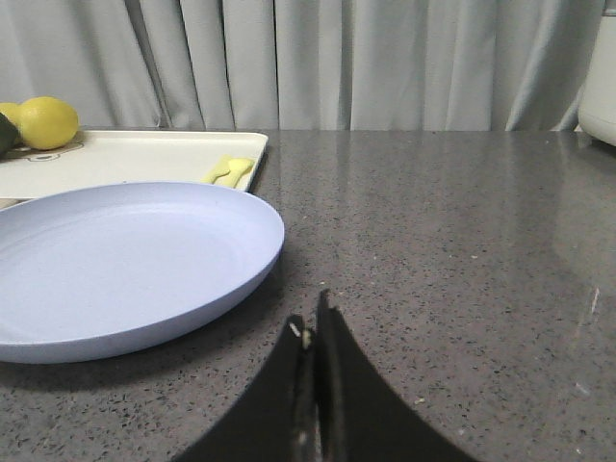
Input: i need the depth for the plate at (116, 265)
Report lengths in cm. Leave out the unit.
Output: 34.5
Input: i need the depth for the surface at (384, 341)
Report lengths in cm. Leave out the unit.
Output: 26.2
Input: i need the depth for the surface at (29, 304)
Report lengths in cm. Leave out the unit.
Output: 29.7
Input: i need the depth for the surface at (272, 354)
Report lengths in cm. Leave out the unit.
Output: 9.2
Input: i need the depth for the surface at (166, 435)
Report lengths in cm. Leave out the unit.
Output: 20.5
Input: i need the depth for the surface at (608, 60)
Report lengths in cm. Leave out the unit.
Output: 58.3
